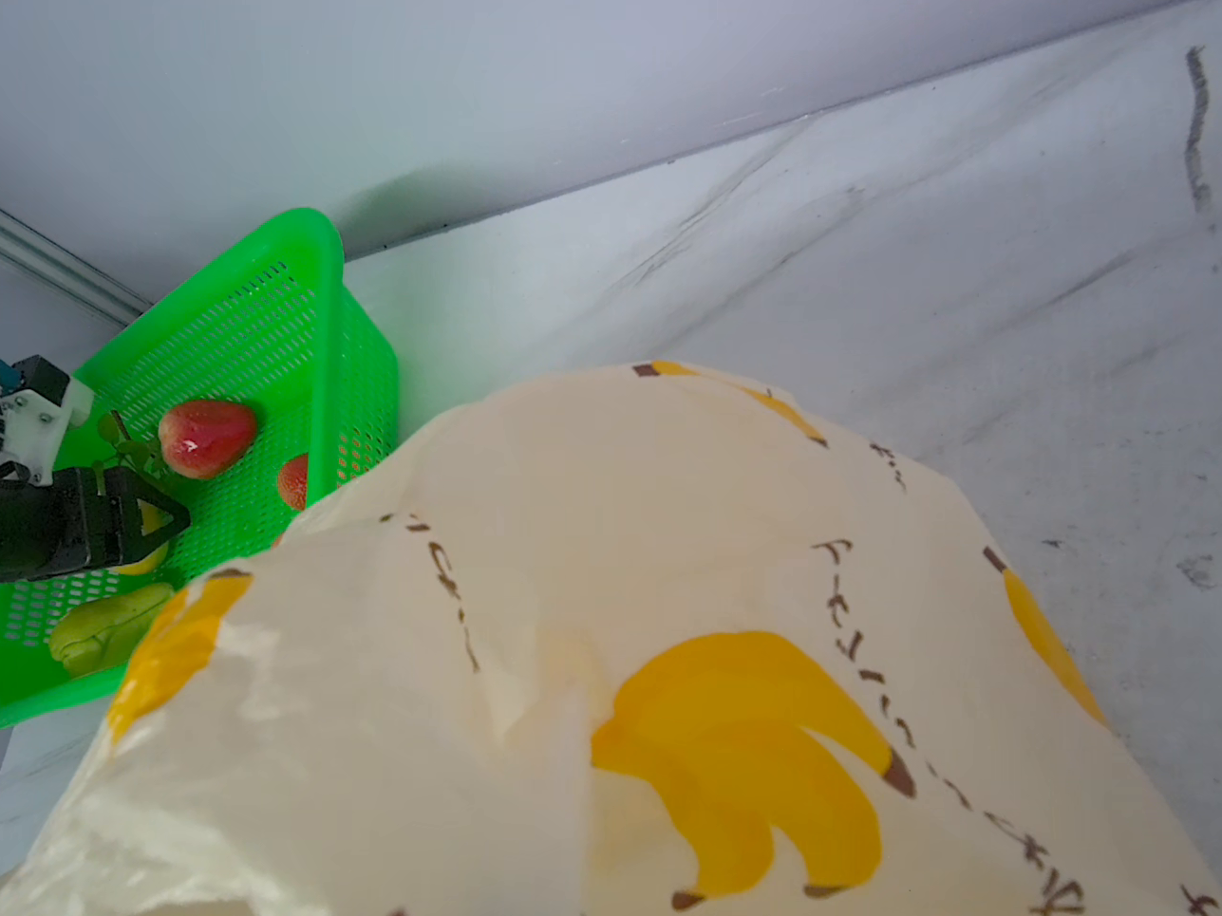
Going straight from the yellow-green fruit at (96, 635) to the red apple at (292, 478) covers 201 millimetres.
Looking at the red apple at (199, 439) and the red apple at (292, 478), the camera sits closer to the red apple at (292, 478).
